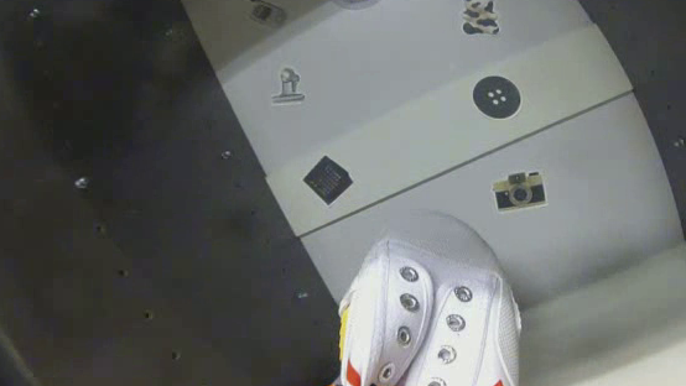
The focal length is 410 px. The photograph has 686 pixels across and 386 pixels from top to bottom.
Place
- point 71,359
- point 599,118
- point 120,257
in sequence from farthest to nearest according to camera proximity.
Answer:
point 599,118 → point 120,257 → point 71,359

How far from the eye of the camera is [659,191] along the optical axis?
0.274 metres

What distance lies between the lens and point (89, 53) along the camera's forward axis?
0.244 meters

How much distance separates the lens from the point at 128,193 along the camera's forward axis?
232 millimetres

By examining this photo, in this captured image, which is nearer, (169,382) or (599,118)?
(169,382)

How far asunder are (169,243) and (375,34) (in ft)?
0.839

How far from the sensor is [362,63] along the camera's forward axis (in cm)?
33.9

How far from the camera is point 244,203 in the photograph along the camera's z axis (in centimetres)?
33.4

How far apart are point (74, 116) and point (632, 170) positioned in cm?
42.0

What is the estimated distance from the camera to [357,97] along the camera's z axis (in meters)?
0.344

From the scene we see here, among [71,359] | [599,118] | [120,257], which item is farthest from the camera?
[599,118]

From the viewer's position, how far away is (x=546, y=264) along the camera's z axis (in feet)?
1.026

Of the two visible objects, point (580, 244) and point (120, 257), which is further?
point (580, 244)

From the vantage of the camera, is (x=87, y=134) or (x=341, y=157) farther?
(x=341, y=157)

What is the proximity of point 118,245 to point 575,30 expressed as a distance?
0.383m

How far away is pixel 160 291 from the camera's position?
21.9 cm

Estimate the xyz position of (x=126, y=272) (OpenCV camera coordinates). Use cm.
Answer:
(-12.4, 4.9, 20.5)

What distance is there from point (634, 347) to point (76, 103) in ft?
1.301

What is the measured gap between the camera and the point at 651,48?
0.202 m

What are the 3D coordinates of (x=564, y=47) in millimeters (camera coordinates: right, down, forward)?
(181, -144, 283)

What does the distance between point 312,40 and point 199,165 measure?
0.164 meters

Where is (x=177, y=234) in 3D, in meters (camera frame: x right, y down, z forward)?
(-0.111, 0.030, 0.255)

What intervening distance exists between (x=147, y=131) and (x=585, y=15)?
367mm
